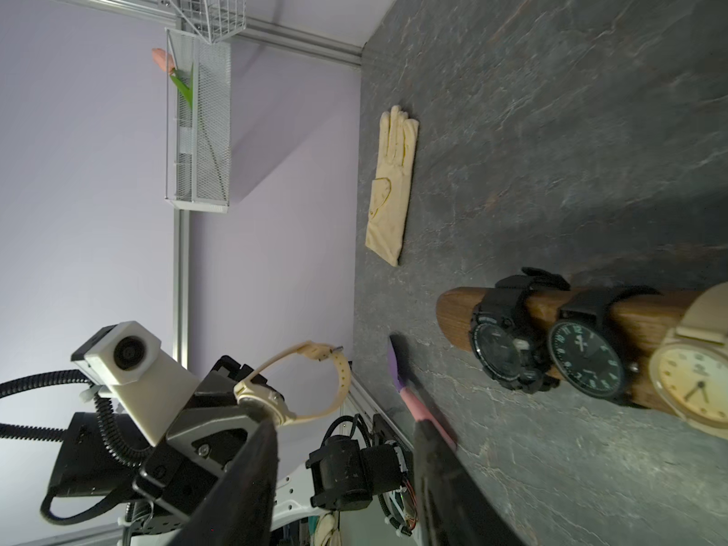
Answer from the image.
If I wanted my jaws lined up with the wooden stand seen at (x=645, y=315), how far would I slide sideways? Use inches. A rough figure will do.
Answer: 5 inches to the right.
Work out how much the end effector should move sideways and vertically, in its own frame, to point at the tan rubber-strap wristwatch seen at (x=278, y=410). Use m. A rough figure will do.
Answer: 0.04 metres to the left, then 0.07 metres down.
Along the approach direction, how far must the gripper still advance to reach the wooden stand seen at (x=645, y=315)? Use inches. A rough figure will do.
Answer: 2 inches.
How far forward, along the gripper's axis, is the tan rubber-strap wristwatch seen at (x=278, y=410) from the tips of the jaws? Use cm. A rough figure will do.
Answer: 7 centimetres.
